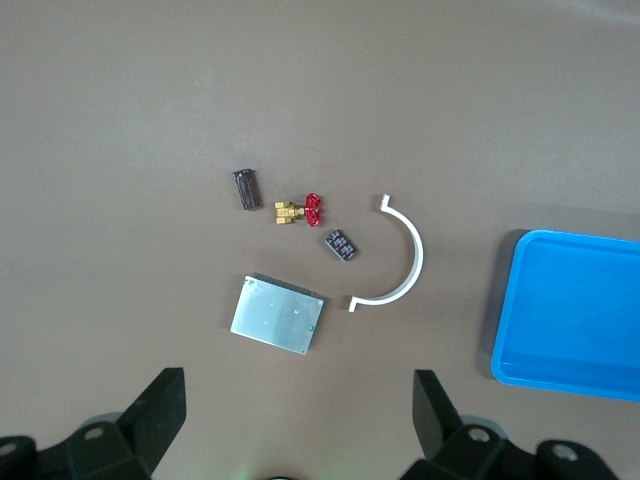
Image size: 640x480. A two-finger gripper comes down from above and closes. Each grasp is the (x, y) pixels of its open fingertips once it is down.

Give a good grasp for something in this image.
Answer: [[329, 254], [352, 234]]

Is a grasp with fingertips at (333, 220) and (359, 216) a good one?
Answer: No

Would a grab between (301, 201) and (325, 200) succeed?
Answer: Yes

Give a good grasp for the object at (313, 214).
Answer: [[299, 209], [326, 208]]

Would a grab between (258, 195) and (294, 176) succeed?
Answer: No

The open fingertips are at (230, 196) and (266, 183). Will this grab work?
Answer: Yes

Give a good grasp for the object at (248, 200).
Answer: [[235, 193], [261, 186]]

